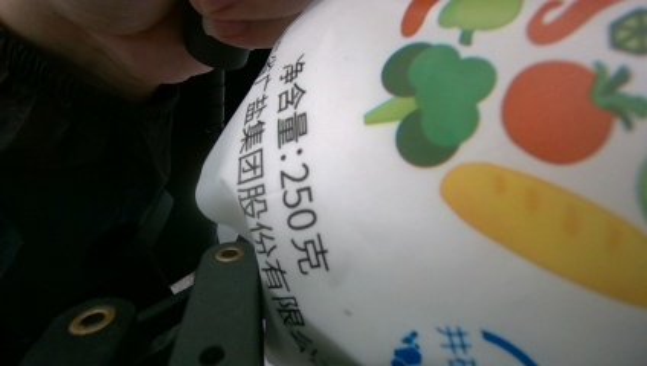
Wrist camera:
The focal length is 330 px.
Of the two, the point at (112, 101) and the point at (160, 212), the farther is the point at (160, 212).
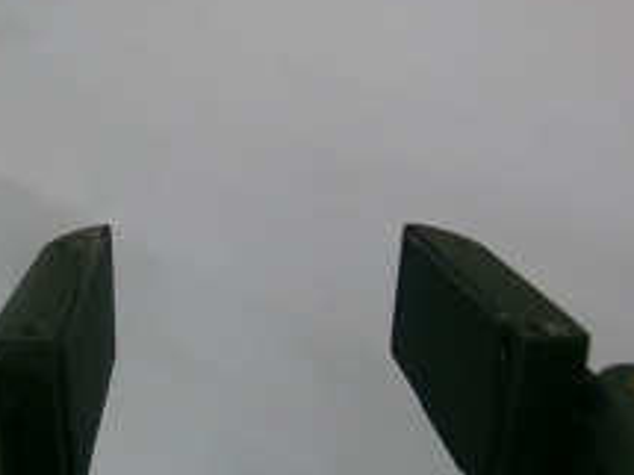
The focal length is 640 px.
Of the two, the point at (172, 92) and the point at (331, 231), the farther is the point at (172, 92).
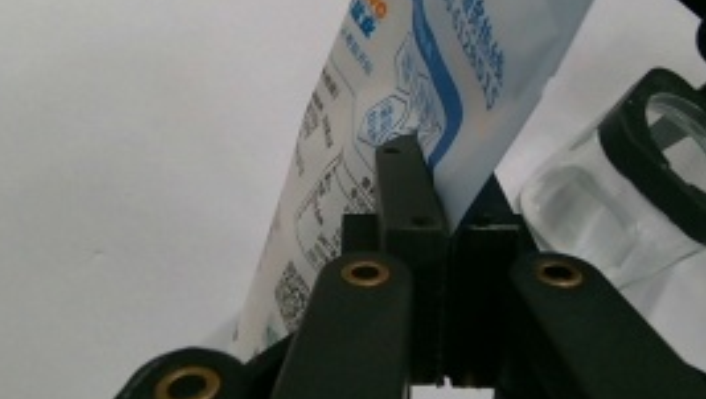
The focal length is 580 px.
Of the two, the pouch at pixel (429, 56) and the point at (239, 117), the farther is the point at (239, 117).
